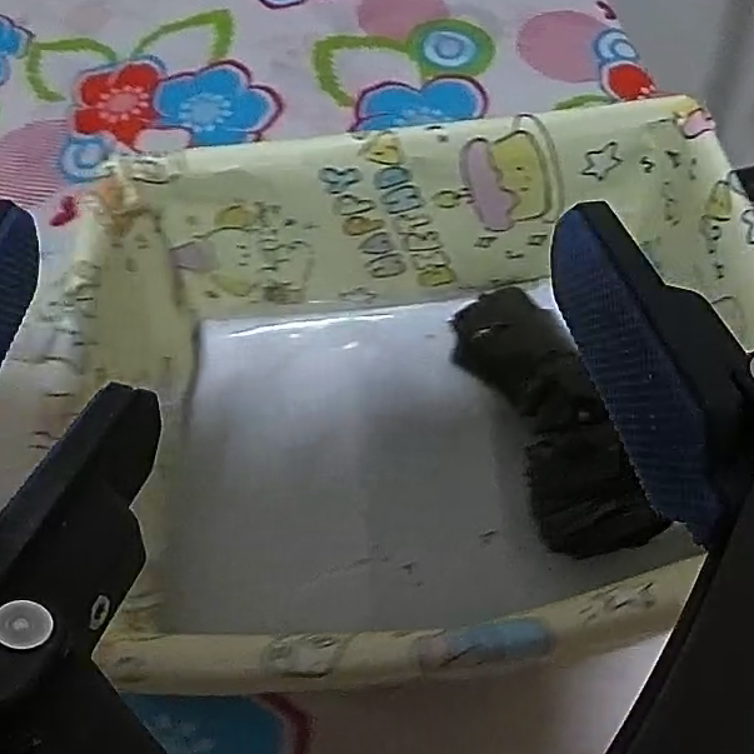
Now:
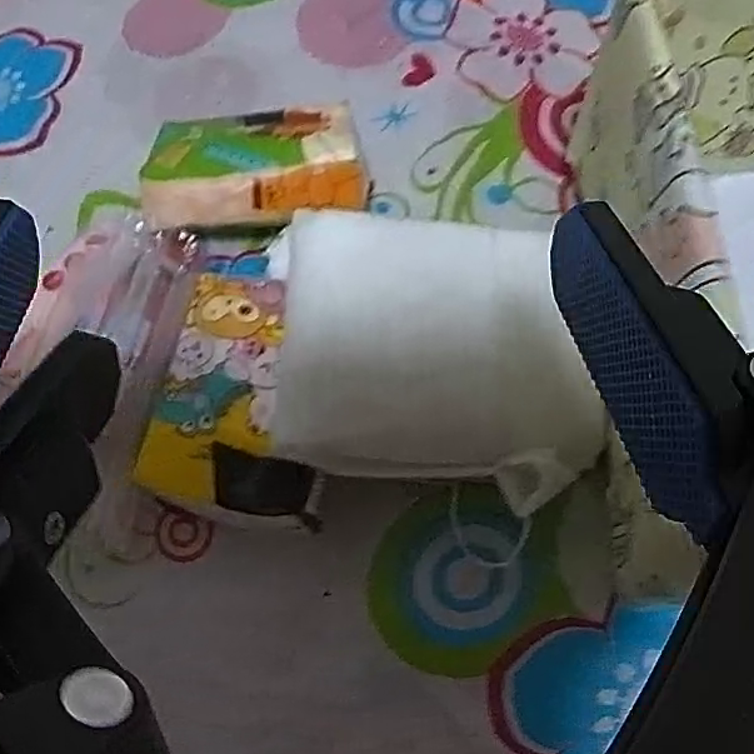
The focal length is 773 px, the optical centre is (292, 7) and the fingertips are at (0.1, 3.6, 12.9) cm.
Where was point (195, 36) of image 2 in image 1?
out of view
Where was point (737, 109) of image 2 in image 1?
[259, 269]
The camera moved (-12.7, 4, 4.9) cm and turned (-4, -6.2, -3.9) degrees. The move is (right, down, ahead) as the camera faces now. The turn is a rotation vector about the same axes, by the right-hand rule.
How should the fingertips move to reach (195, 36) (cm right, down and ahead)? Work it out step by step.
Match in image 1: out of view, so can't triangulate
Depth by eye: about 35.0 cm
Right of the camera = (x - centre x) * depth / focal length = (195 - 292) * 35.0 / 773 = -4.4 cm
Down from the camera = (y - centre y) * depth / focal length = (36 - 7) * 35.0 / 773 = 1.3 cm
Offset = (right, down, depth) - fingertips = (-4.4, 1.3, 35.0) - (0.1, 3.6, 12.9) = (-4.5, -2.3, 22.1) cm
If I closed now, would that point be between the fingertips? no
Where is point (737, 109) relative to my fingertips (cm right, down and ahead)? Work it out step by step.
Match in image 1: (259, 269)
Lens distortion: too large to triangulate
Depth by eye: about 21.0 cm
Right of the camera: about 13.8 cm
Down from the camera: about 3.2 cm
Offset = (right, down, depth) - fingertips = (13.8, 3.2, 21.0) - (0.1, 3.6, 12.9) = (13.7, -0.4, 8.1) cm
If I closed now, would that point be between the fingertips? no
